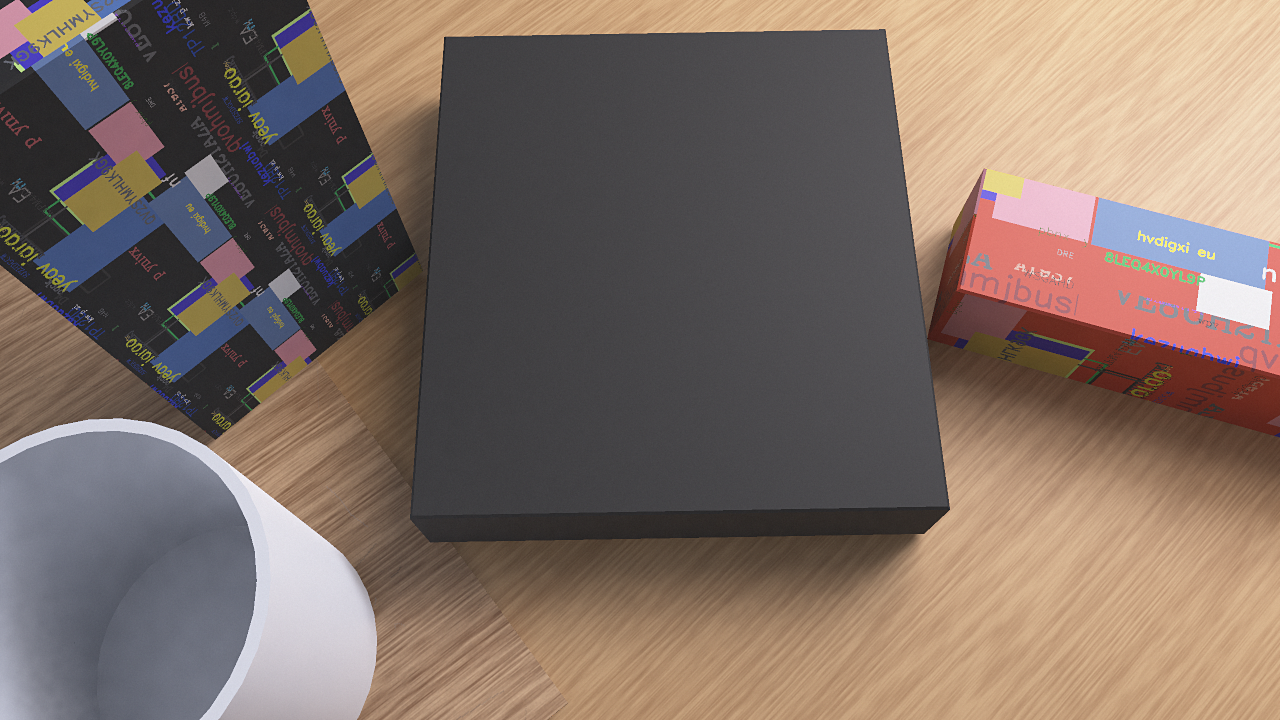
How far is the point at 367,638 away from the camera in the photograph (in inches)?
11.81

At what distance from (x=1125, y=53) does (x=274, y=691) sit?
1.202ft

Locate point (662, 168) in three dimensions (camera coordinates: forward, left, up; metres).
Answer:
(0.337, -0.007, 0.063)

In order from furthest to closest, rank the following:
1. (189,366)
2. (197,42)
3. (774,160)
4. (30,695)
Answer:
(774,160)
(189,366)
(30,695)
(197,42)

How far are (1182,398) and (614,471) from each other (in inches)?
7.28

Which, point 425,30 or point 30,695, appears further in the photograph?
point 425,30

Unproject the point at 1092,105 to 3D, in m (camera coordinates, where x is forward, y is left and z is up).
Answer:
(0.385, -0.169, 0.095)

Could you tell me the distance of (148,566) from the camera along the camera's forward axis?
315 mm

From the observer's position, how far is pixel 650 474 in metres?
0.298

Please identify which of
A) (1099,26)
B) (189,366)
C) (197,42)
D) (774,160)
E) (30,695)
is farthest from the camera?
(1099,26)

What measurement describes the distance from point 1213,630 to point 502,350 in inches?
9.07

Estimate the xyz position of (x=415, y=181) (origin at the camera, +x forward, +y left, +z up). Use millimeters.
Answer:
(374, 81, 65)

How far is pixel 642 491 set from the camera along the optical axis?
29.6cm

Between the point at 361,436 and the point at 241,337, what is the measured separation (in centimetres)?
5.1

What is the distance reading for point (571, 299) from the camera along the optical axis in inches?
12.57

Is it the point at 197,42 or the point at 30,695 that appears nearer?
the point at 197,42

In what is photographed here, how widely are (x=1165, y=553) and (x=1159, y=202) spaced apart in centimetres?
12.8

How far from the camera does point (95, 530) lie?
0.921 ft

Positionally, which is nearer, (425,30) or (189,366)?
(189,366)

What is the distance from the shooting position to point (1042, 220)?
12.72 inches

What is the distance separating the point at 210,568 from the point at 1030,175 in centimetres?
30.7

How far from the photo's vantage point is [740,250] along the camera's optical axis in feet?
1.068

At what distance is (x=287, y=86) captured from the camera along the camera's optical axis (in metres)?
0.250
